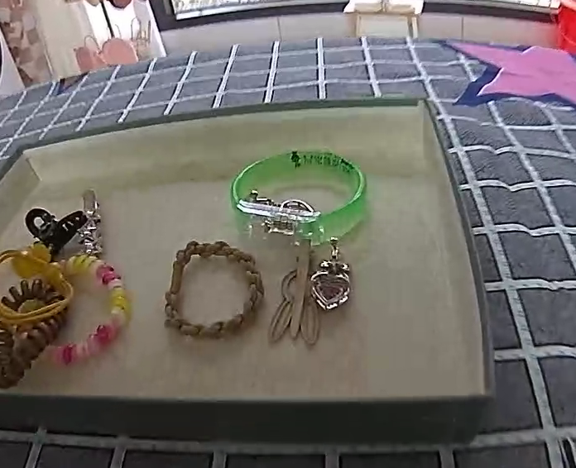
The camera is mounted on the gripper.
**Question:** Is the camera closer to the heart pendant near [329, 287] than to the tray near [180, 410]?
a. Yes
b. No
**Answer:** b. No

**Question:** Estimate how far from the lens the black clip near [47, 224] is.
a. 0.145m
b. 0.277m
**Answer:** b. 0.277m

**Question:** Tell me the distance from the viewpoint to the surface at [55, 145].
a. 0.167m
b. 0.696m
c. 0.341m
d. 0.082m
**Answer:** c. 0.341m

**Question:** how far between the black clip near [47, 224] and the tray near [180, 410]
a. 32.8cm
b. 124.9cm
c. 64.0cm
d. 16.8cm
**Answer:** d. 16.8cm

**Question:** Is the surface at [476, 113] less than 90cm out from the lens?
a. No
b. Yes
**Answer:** b. Yes

